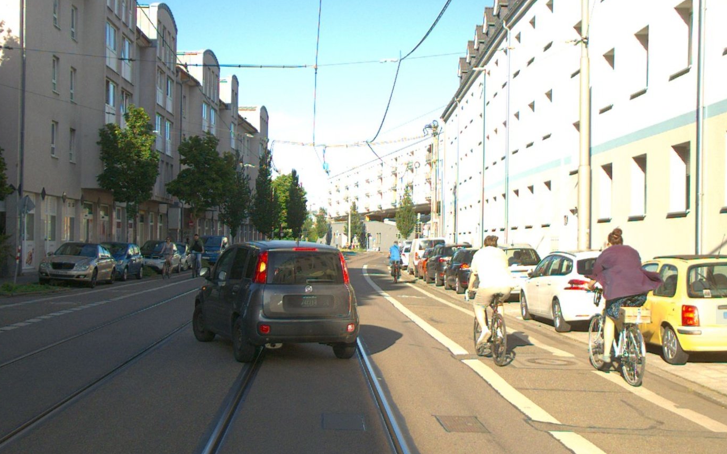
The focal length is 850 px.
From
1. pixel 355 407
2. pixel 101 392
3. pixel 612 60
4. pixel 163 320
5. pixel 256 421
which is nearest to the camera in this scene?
pixel 256 421

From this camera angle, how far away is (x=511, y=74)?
3733 centimetres

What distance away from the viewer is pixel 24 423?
7.17 meters

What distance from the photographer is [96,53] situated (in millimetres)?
40658

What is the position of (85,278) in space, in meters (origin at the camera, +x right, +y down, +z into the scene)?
(-9.20, 1.63, 28.04)

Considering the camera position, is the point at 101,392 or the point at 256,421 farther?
the point at 101,392

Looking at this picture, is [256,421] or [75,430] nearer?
[75,430]

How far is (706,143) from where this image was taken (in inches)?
720

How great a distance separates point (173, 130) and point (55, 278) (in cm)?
3077

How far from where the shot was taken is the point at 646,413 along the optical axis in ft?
27.8

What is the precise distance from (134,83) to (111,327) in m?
33.9

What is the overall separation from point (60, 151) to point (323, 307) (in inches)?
1174

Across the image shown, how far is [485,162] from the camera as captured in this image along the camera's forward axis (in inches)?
1756

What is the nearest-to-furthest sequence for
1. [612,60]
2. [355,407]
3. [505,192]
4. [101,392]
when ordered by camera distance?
1. [355,407]
2. [101,392]
3. [612,60]
4. [505,192]

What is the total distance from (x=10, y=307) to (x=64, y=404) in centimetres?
1205

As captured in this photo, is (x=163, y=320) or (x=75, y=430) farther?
(x=163, y=320)

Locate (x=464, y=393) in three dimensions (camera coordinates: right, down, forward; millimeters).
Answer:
(1084, 1702, 9159)

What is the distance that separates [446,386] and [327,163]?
40.2 m

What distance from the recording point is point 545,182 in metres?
31.5

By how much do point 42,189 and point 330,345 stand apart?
89.4 feet

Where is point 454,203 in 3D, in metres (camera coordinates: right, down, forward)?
(6.25, -1.51, 58.86)

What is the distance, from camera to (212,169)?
54631 millimetres

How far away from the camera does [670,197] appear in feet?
66.1
